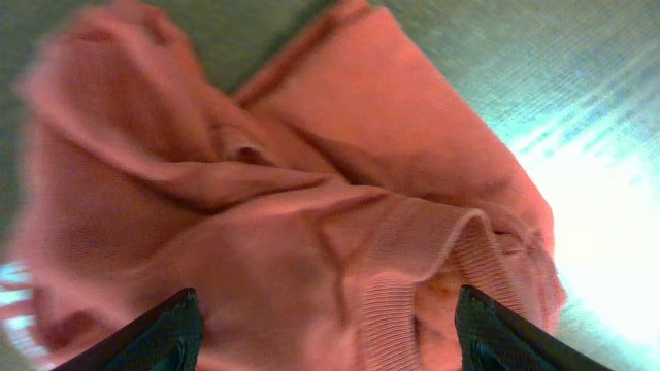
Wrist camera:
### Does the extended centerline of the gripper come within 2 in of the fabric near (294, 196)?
yes

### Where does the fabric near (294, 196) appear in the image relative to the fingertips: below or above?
above

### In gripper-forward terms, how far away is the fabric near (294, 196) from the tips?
4.3 cm

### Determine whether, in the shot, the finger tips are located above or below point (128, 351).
above

